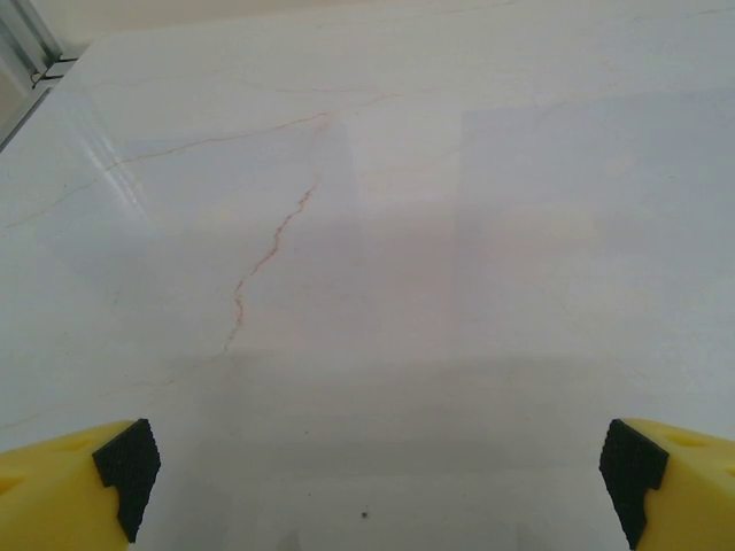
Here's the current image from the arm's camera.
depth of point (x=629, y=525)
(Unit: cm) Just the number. 8.5
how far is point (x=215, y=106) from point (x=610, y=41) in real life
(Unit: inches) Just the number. 10.4
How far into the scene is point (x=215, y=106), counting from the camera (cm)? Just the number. 29.6
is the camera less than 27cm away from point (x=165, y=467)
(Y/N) Y
